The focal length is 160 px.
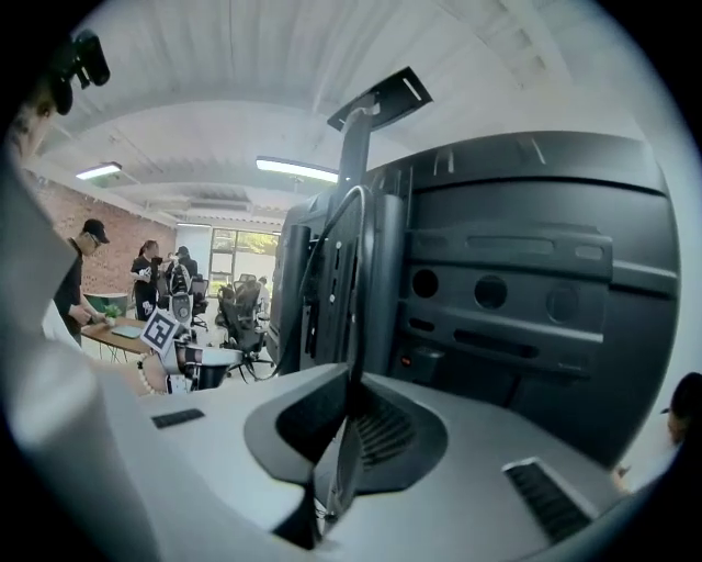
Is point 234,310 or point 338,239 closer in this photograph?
point 338,239

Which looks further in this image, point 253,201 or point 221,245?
point 221,245

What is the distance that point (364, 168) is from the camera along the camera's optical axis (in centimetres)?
25.5

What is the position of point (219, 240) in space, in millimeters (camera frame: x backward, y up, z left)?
(-4306, 1172, 4041)

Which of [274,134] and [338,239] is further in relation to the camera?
[274,134]

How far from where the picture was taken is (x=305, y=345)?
13.63 inches

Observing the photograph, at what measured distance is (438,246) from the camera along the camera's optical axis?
0.545ft

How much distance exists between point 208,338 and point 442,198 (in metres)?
3.63

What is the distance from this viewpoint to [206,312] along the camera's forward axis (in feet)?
11.16

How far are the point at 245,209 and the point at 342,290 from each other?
13.917 feet

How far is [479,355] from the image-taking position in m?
0.13

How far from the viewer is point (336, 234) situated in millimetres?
288

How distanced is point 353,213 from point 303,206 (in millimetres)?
498

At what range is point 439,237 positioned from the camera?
6.53 inches

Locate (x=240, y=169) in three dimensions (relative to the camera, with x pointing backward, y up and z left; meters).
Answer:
(-2.122, 1.775, 1.783)

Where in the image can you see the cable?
(358, 306)

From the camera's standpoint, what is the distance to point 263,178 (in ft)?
7.82

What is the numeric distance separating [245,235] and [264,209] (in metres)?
1.34
